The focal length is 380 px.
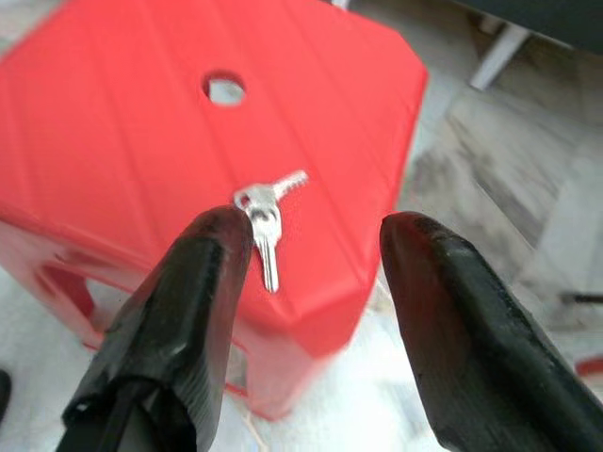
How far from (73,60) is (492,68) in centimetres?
91.7

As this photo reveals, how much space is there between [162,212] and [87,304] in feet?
0.822

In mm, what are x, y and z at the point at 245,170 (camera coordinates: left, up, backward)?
(31, 29, -226)

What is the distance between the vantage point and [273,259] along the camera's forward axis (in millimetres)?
201

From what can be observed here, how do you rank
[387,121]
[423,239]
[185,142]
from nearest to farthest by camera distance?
1. [423,239]
2. [185,142]
3. [387,121]

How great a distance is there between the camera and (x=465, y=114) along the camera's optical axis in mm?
901

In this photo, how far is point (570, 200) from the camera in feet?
2.774

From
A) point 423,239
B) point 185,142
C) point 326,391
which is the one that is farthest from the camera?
point 326,391

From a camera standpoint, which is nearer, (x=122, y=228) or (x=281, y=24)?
(x=122, y=228)

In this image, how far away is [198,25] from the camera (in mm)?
276

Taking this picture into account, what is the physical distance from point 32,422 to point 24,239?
0.428 metres

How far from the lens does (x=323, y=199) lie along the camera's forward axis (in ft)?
0.742

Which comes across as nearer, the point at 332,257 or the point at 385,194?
the point at 332,257

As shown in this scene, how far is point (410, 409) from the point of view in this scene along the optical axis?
58.3cm

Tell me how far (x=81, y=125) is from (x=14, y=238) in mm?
77

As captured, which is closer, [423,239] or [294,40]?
[423,239]

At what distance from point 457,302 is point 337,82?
24.1cm

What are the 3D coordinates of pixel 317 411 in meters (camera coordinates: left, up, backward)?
(-0.029, -0.289, -0.564)

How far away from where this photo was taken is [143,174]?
214mm

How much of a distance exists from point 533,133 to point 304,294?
3.100 feet

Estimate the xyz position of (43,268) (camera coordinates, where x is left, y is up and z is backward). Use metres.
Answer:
(0.186, -0.037, -0.277)

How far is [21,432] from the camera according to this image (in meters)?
0.492

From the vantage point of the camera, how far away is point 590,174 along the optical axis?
0.885m
